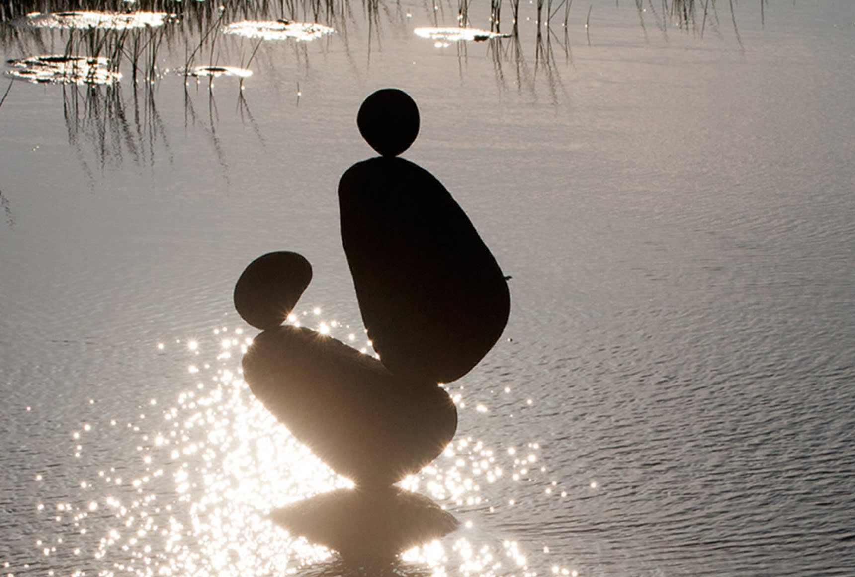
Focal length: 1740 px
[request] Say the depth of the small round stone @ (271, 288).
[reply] 2.29 metres
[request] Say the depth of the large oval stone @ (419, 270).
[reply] 2.18 metres
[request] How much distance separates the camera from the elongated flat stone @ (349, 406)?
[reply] 2.24 metres
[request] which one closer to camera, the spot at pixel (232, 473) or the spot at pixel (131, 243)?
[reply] The spot at pixel (232, 473)
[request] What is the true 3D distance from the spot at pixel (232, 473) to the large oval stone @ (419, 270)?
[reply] 0.40 metres
